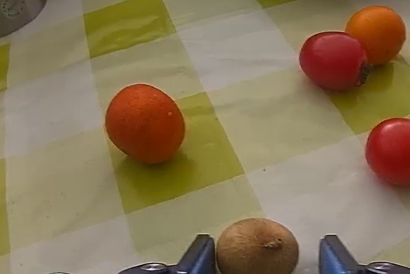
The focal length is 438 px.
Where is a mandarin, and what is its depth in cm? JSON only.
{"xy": [144, 123], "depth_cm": 17.4}
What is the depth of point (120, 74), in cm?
23.3
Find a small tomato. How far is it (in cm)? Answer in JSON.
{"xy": [397, 151], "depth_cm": 17.5}
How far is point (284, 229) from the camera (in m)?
0.145
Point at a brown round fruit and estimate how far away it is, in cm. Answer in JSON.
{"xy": [257, 253], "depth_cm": 13.9}
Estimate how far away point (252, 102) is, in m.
0.218
